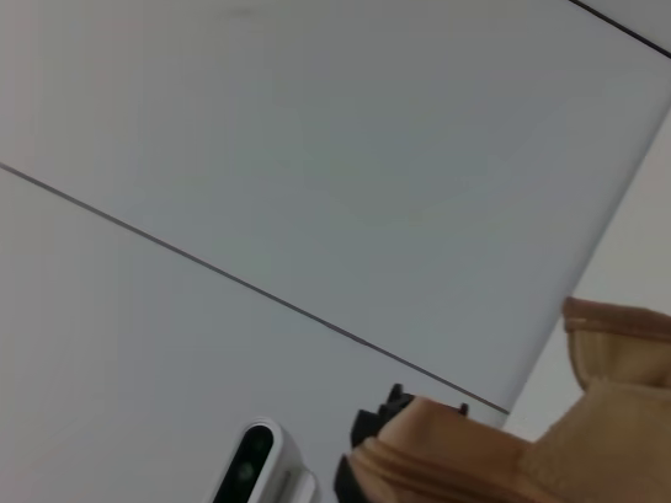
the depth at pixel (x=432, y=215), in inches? 29.9 in
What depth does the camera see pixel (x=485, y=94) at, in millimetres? 746 mm
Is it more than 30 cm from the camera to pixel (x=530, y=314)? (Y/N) Y
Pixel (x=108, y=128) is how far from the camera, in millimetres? 724 mm
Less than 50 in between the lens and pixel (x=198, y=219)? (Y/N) Y
